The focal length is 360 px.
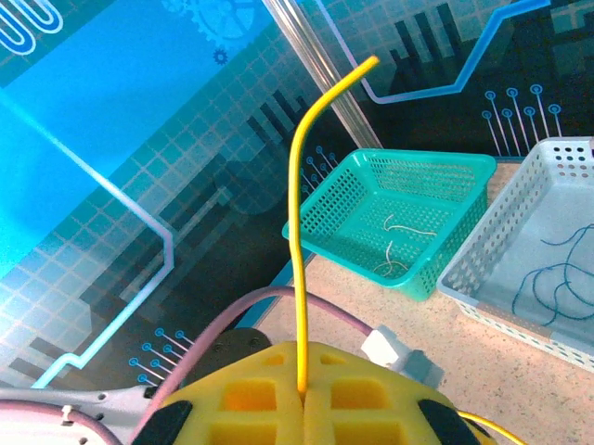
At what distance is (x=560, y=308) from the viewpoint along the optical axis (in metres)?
0.443

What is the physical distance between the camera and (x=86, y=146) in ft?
2.011

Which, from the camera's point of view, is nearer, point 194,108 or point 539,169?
point 539,169

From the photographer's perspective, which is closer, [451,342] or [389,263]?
[451,342]

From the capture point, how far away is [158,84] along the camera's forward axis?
0.655 meters

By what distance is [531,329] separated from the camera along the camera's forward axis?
1.210 feet

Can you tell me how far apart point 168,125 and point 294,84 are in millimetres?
294

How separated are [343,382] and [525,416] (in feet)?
1.439

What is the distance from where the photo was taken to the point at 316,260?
2.619ft

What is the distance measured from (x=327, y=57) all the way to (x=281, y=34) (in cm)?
10.9

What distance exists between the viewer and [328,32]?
0.746 meters

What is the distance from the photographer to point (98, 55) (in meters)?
0.599

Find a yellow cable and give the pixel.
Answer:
(297, 279)

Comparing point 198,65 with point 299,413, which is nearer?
point 299,413

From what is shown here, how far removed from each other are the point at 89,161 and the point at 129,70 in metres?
0.173

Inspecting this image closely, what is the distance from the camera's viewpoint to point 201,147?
718 millimetres

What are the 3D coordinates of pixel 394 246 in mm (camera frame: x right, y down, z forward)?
(180, 37, 679)

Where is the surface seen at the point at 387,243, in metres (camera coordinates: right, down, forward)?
(0.171, 0.033, 0.696)
